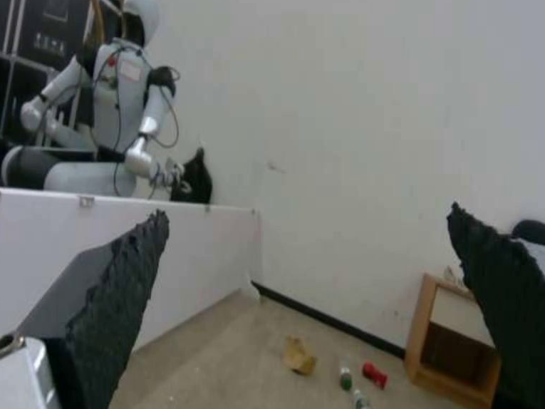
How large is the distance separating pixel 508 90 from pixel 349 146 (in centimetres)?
92.6

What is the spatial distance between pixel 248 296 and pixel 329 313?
1.708 feet

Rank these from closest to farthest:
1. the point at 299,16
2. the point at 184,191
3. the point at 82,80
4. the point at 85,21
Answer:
the point at 82,80 < the point at 184,191 < the point at 299,16 < the point at 85,21

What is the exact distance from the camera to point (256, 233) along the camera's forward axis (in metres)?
2.31

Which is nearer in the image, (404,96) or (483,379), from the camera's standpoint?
(483,379)

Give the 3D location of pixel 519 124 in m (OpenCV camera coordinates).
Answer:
(1.417, -0.344, 1.953)

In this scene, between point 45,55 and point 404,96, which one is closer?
point 404,96

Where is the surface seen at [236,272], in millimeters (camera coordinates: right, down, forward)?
(-213, 308, 2077)

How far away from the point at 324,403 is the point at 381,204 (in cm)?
111.7

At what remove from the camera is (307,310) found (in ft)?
7.29

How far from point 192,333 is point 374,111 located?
146.3 centimetres

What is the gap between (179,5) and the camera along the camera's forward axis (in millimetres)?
2530

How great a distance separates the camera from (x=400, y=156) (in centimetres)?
212.0

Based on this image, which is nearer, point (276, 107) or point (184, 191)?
point (184, 191)

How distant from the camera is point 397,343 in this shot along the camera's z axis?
6.832 ft

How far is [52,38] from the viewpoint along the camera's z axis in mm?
3201

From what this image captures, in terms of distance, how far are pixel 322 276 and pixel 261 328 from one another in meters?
0.60

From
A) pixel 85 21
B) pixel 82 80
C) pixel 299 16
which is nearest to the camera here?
pixel 82 80

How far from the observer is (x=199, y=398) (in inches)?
43.14

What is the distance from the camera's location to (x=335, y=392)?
4.669 ft

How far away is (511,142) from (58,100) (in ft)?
7.92

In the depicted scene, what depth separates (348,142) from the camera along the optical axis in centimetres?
220.0

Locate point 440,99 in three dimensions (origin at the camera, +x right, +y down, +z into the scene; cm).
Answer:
(100.8, -47.1, 206.6)
